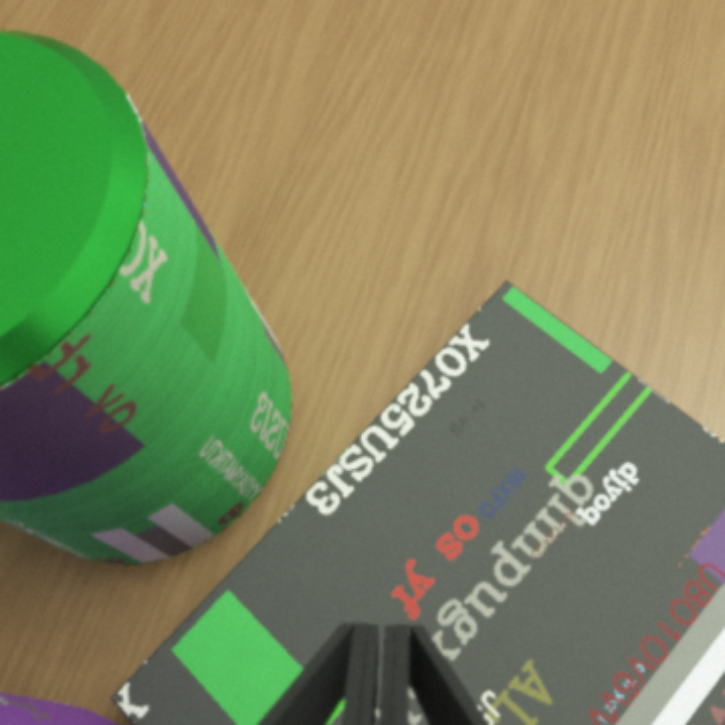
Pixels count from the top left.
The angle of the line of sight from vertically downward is 24 deg.
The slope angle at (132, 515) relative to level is 90 deg.
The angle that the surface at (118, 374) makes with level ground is 90 deg.
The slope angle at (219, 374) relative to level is 90 deg.
